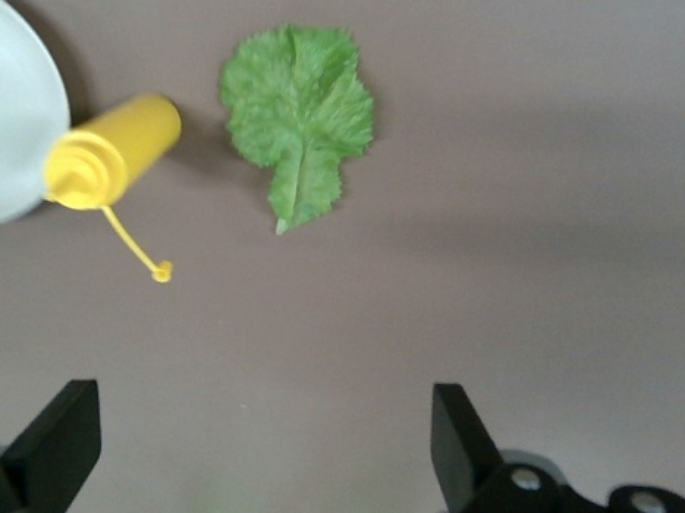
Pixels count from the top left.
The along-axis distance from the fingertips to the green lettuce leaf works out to 28 centimetres.
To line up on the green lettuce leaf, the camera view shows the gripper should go up.
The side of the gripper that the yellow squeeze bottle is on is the left.
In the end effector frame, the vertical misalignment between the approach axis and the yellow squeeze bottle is 6 centimetres up.
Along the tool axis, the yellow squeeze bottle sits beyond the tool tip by 17 centimetres.
